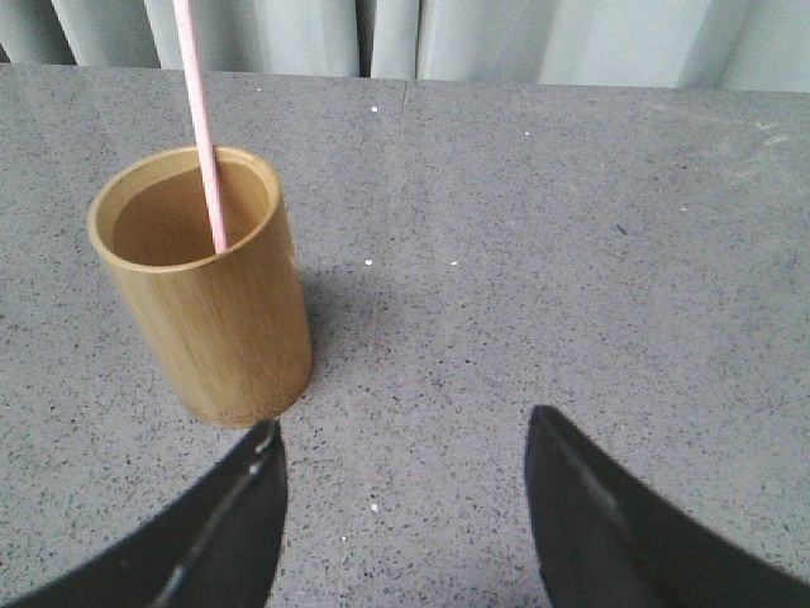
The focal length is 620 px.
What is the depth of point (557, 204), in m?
0.46
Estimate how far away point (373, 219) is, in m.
0.45
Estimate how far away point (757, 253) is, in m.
0.43
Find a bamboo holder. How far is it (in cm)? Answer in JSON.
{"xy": [209, 298], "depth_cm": 25.5}
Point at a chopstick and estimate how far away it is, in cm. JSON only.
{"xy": [200, 120], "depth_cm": 28.2}
